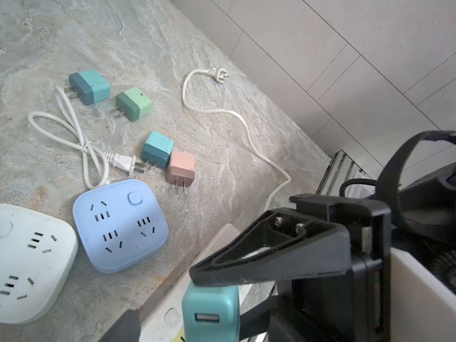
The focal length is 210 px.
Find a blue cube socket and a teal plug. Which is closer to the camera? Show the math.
Blue cube socket: pixel (87, 82), depth ≈ 32.8 cm
Teal plug: pixel (211, 304), depth ≈ 10.1 cm
Compare the depths: 10.1 < 32.8
Closer to the camera: teal plug
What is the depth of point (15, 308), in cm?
18.9
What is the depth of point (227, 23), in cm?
59.9
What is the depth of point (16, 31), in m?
0.35
